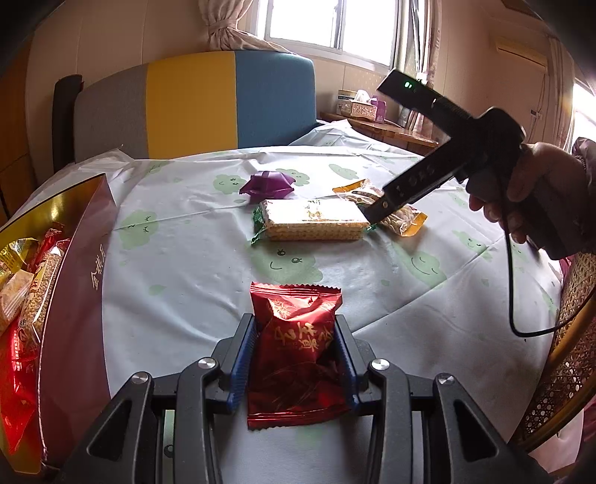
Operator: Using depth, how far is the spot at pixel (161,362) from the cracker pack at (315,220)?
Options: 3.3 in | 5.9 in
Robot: 5.9 in
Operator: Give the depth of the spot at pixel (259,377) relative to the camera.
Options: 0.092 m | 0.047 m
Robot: 0.092 m
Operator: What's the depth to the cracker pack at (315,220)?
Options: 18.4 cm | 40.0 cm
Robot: 18.4 cm
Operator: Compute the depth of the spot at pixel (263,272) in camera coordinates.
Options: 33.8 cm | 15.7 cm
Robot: 15.7 cm
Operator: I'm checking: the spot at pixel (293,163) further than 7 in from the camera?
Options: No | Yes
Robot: Yes
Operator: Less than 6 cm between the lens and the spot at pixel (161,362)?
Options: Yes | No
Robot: No
